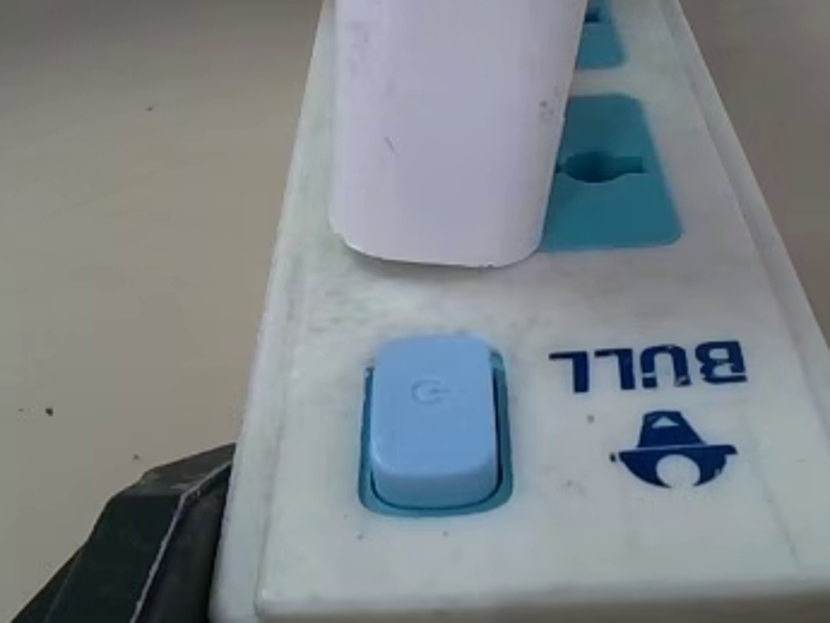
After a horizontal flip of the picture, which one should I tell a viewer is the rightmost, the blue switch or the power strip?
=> the blue switch
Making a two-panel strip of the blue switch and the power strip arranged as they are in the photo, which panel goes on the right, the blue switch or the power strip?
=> the power strip
